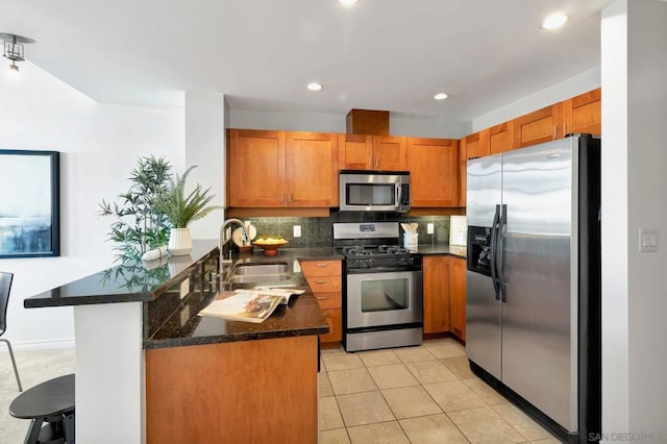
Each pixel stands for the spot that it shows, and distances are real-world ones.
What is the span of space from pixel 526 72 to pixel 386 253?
1.94 meters

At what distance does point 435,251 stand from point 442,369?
3.82 feet

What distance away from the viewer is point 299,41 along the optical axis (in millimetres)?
2109

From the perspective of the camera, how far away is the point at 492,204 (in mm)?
2420

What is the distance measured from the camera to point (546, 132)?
2639mm

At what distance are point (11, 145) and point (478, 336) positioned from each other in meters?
4.48

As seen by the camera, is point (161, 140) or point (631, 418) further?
point (161, 140)

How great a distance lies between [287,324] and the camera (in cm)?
131

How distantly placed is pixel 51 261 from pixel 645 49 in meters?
4.79

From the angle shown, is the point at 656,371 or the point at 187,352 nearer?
the point at 187,352

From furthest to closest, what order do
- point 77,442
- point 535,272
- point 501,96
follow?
point 501,96, point 535,272, point 77,442

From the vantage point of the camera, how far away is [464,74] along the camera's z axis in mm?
2645

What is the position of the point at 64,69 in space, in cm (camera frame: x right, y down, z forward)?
(-205, -116, 253)

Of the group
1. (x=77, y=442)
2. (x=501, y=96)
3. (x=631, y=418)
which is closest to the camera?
(x=77, y=442)

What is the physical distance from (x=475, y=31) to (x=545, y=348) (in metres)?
1.95

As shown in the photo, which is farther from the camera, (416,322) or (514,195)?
(416,322)

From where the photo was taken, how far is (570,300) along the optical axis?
184cm

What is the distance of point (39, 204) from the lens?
10.3 ft

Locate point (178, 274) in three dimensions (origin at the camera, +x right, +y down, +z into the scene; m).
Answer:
(-0.66, 0.22, 1.41)

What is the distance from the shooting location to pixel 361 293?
127 inches

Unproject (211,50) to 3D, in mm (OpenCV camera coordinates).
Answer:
(-821, -1149, 2225)

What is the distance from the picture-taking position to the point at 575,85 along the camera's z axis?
8.86 feet

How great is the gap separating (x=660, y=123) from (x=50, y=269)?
4.81 m
